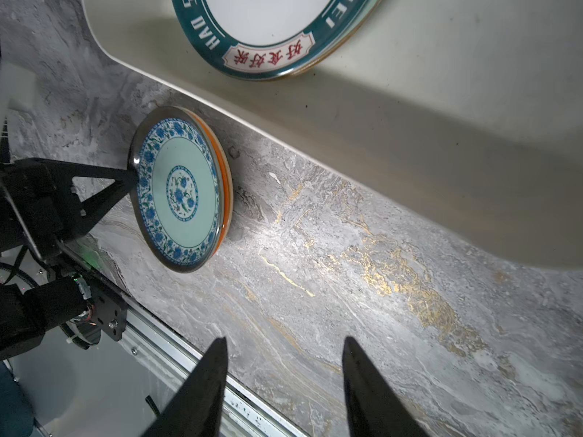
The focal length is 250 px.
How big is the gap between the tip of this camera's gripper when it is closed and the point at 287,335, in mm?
182

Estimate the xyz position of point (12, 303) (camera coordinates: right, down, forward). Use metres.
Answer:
(-0.359, 0.103, 0.305)

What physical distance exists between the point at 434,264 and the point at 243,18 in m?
0.240

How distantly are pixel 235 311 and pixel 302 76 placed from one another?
239mm

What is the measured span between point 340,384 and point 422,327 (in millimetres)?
102

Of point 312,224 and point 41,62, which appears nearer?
point 312,224

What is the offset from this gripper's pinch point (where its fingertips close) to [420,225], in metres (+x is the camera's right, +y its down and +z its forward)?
(0.104, -0.043, 0.098)

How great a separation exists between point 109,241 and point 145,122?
0.680 feet

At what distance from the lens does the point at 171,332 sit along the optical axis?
34.1 centimetres

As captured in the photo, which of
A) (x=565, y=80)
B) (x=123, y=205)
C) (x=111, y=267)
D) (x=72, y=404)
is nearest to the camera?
(x=565, y=80)

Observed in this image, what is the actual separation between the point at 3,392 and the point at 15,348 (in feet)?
1.727

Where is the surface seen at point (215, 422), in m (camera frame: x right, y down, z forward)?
(-0.025, 0.063, 0.082)

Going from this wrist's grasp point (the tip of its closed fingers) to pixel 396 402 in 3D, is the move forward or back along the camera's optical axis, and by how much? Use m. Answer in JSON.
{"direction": "back", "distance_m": 0.030}

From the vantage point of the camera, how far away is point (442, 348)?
0.206m

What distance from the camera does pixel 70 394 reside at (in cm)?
51.0

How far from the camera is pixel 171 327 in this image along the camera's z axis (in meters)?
0.340

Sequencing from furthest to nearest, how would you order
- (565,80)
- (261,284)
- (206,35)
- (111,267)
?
(111,267)
(261,284)
(206,35)
(565,80)

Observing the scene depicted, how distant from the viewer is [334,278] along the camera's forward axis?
0.230 metres

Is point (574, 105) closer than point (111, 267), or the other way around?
point (574, 105)

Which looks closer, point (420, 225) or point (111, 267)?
point (420, 225)

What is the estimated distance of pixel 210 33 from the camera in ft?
0.652

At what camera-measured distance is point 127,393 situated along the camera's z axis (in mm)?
411

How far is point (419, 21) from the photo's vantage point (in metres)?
0.164

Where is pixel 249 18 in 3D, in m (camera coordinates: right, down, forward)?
(-0.034, -0.153, 0.194)

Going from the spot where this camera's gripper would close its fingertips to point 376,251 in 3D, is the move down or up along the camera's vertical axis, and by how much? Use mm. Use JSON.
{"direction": "up", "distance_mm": 23}

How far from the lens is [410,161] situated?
184 mm

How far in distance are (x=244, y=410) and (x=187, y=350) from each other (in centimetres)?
10.4
